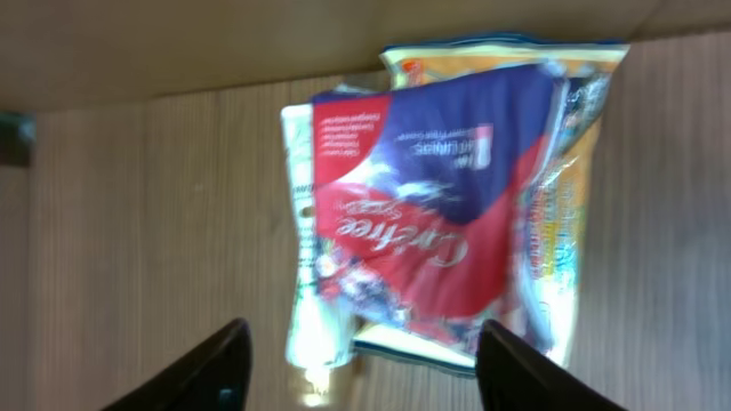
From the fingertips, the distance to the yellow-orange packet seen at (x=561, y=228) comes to 16 centimeters.
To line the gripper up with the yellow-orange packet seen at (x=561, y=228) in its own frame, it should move 11 centimeters to the right and 3 centimeters down.
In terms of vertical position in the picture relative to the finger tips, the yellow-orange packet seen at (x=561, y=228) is further up.
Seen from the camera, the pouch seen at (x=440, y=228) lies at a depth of 19 centimeters.
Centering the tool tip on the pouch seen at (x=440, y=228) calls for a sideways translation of 4 centimeters to the right.
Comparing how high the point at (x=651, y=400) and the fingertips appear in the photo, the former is lower.
